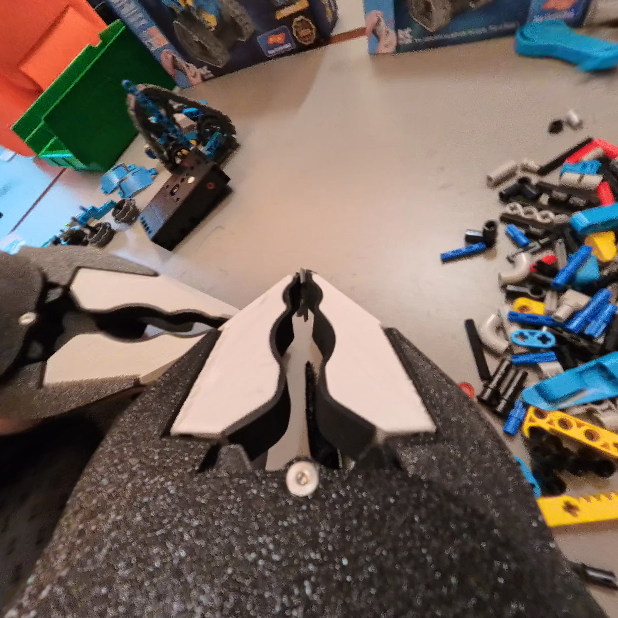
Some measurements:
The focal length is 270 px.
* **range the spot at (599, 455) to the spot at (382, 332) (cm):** 10.0
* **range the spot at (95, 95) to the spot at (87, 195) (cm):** 16.0
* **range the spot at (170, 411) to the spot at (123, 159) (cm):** 60.0
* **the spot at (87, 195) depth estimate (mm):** 486
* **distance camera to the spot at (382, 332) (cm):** 9.4
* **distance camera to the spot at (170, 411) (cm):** 6.8
